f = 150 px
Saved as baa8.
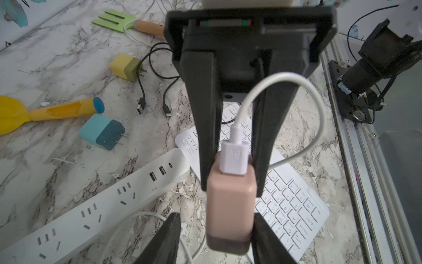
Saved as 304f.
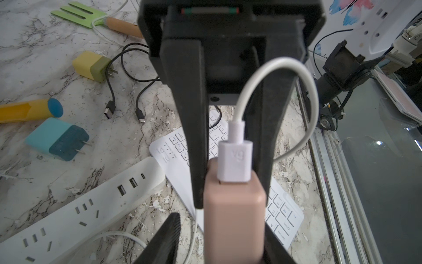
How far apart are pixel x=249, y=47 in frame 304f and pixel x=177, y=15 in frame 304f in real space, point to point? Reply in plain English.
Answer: Approximately 0.035 metres.
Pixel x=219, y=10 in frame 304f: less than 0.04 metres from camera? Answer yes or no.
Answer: no
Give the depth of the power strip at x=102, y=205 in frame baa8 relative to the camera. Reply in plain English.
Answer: It's 0.182 metres away.
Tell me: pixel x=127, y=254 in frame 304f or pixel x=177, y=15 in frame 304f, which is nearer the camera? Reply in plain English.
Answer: I'd say pixel x=177, y=15 in frame 304f.
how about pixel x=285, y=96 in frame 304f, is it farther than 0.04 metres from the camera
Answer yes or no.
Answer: yes
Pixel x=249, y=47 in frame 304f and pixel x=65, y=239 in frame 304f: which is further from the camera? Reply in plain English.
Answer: Pixel x=65, y=239 in frame 304f, I'd say.
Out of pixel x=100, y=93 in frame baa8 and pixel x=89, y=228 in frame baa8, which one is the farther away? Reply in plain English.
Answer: That would be pixel x=100, y=93 in frame baa8.
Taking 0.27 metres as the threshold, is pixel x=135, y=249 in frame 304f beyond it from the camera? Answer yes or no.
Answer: no
